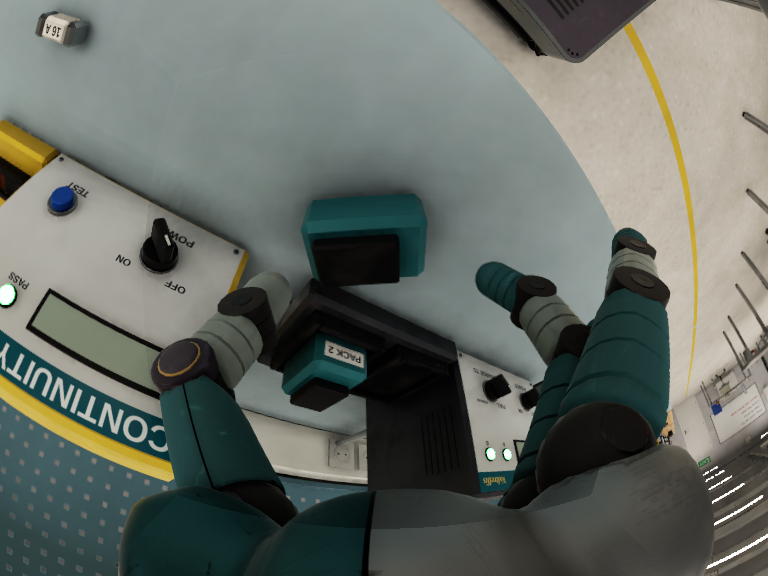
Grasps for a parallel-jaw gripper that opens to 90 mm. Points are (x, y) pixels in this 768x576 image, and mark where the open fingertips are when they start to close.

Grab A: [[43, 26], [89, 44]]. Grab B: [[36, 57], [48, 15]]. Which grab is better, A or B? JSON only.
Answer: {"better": "A", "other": "finger_hits_object"}

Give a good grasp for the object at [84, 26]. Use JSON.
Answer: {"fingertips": [[61, 49], [73, 3]]}

